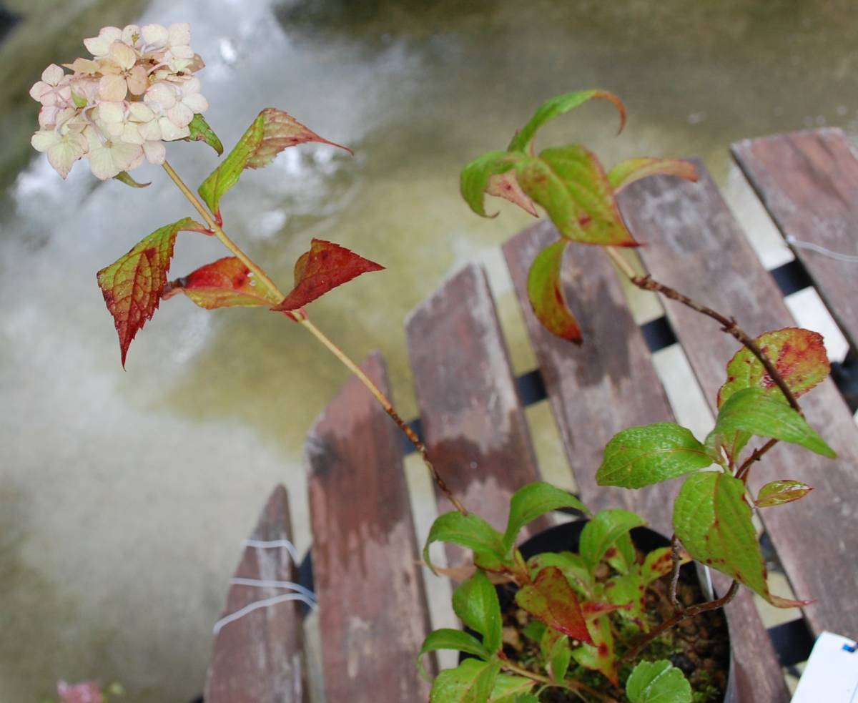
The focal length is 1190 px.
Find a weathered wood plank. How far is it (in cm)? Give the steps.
Pixel: (593, 371)
Edges: (545, 222), (656, 528)
Size in pixels = √((656 - 545)² + (528 - 222)²) = 326 px
Physical size ≈ 28.6 cm
Depth = focal length × physical size / size in pixels = 1190 × 28.6 / 326 = 104.4 cm
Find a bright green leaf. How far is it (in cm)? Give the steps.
Pixel: (768, 420)
Edges: (721, 405), (836, 454)
Size in pixels = √((836 - 721)² + (454 - 405)²) = 125 px
Physical size ≈ 6.0 cm
Depth = focal length × physical size / size in pixels = 1190 × 6.0 / 125 = 57.1 cm
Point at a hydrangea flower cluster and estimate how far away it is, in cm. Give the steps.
Pixel: (119, 99)
Edges: (38, 150), (193, 52)
Size in pixels = √((193 - 38)² + (150 - 52)²) = 183 px
Physical size ≈ 9.3 cm
Depth = focal length × physical size / size in pixels = 1190 × 9.3 / 183 = 60.5 cm
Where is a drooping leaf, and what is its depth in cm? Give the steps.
Pixel: (257, 152)
Edges: (200, 193), (299, 123)
Size in pixels = √((299 - 200)² + (193 - 123)²) = 121 px
Physical size ≈ 6.7 cm
Depth = focal length × physical size / size in pixels = 1190 × 6.7 / 121 = 65.9 cm
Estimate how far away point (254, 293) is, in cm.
68.3
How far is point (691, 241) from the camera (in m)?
1.094
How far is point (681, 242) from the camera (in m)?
1.096
